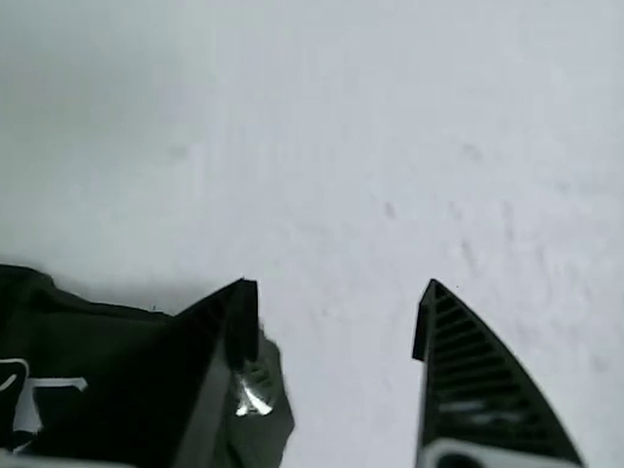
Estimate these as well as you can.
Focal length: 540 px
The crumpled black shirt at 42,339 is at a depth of 225 mm.
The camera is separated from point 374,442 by 259 mm.
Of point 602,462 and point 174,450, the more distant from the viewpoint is point 602,462.
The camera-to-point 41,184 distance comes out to 247 mm.
